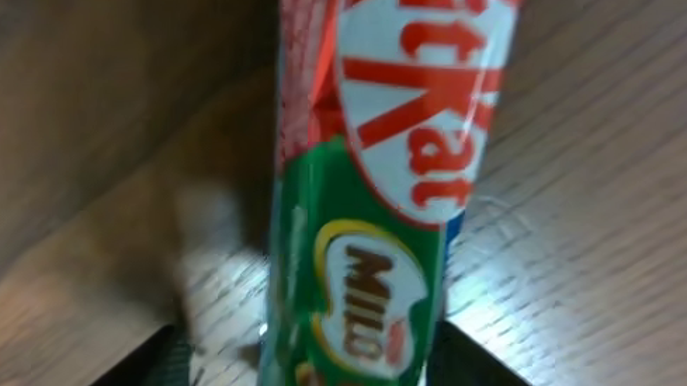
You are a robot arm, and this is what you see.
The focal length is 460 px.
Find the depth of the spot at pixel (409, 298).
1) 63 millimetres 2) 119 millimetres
1) 63 millimetres
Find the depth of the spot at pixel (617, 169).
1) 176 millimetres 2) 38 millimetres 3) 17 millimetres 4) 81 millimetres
4) 81 millimetres
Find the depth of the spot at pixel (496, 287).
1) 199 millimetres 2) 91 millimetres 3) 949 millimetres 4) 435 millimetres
2) 91 millimetres
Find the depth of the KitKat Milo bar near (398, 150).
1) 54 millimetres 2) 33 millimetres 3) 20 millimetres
1) 54 millimetres
